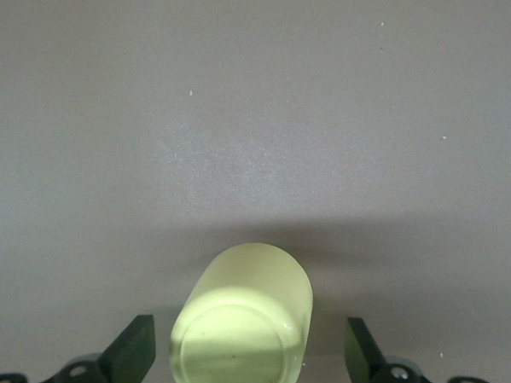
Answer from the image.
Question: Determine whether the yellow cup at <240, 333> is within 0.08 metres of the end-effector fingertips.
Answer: yes

